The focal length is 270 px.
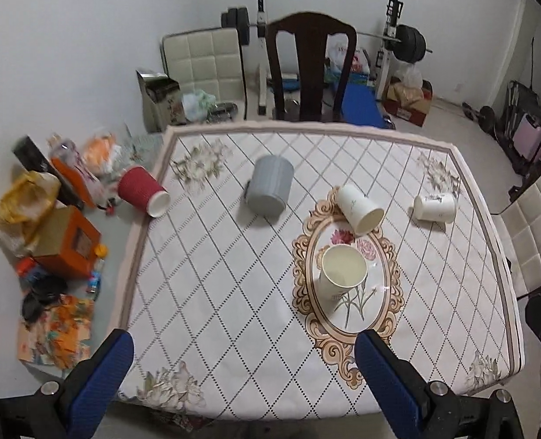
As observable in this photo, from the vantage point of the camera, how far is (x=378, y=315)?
1.423 ft

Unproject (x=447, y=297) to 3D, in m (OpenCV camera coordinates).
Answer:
(0.369, 0.146, 0.449)

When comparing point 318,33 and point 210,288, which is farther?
point 318,33

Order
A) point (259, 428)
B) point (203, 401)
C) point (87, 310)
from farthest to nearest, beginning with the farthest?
point (259, 428)
point (87, 310)
point (203, 401)

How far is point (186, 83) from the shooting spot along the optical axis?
49.91 inches

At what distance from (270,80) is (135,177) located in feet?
6.901

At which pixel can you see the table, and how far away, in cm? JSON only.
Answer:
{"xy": [222, 384], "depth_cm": 36.6}

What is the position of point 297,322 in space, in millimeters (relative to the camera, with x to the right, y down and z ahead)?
(48, 172, 430)

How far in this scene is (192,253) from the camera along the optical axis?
502mm

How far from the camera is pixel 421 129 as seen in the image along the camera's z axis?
1.984m

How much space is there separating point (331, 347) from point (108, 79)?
103.0 cm

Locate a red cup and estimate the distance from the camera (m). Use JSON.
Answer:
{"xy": [143, 191], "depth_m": 0.508}

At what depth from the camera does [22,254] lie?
384 millimetres

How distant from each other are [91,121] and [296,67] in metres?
2.057

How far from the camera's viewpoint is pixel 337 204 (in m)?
0.568

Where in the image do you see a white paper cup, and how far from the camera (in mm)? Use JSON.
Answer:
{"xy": [341, 271], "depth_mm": 401}

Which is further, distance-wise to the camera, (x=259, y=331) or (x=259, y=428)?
(x=259, y=428)

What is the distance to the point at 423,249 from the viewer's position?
511 millimetres

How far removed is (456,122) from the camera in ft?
7.100

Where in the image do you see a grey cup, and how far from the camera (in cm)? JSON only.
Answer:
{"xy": [270, 189], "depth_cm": 49.2}

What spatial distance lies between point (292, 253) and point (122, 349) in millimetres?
429
